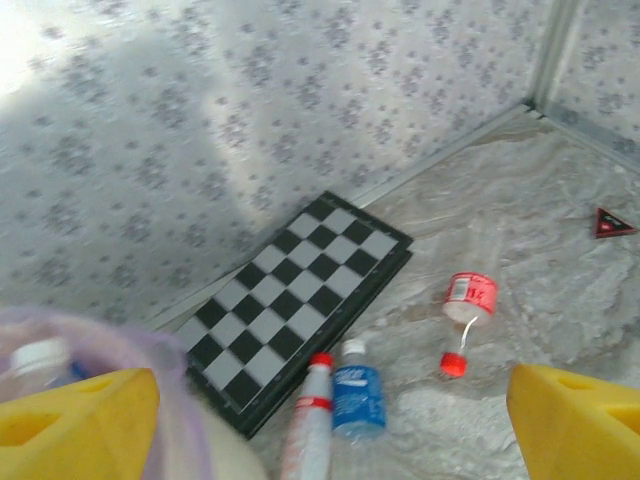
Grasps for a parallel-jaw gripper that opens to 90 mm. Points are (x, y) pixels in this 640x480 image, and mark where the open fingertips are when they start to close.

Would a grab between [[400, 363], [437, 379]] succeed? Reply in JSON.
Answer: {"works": false, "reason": "finger_hits_object"}

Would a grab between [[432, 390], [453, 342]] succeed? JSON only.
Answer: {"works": true}

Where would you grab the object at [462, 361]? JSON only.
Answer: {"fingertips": [[431, 362], [471, 377]]}

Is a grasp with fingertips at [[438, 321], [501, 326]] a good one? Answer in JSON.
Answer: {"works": false, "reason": "slips"}

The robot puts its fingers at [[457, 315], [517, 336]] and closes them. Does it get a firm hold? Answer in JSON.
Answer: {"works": false, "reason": "finger_hits_object"}

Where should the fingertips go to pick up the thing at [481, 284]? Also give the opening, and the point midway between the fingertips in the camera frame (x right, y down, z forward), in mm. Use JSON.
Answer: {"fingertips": [[439, 293], [501, 311]], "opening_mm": 81, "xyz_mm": [194, 83, 524]}

